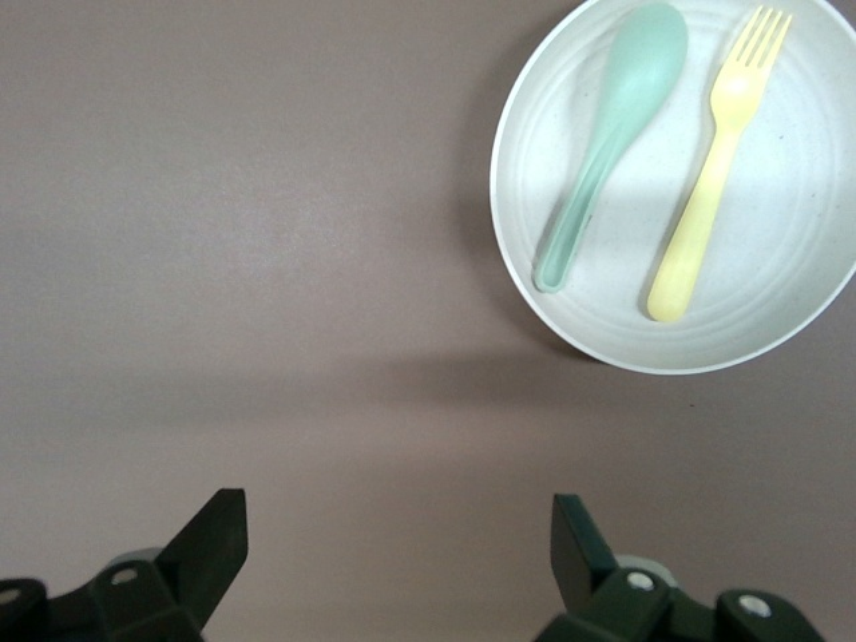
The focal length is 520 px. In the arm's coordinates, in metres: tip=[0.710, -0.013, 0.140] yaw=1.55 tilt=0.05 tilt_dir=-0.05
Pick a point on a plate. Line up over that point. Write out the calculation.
Plate: pixel (788, 228)
Where the gripper would land: (415, 398)
Error right in the picture ≈ 0.210 m
Error up in the picture ≈ 0.094 m
Picture right, in the arm's axes = (cos(yaw), sin(yaw)) = (cos(1.55), sin(1.55)) = (0.021, 1.000)
Picture up, in the arm's axes = (-sin(yaw), cos(yaw)) = (-1.000, 0.021)
Move = error right · picture right + error up · picture up = 0.210 · (0.021, 1.000) + 0.094 · (-1.000, 0.021) = (-0.090, 0.212) m
Target = tip + move = (0.710, -0.013) + (-0.090, 0.212) = (0.620, 0.199) m
Distance to move = √((-0.090)² + 0.212²) = 0.230 m
Lined up before the move (within 0.02 m)? 0.230 ≥ 0.02, so no
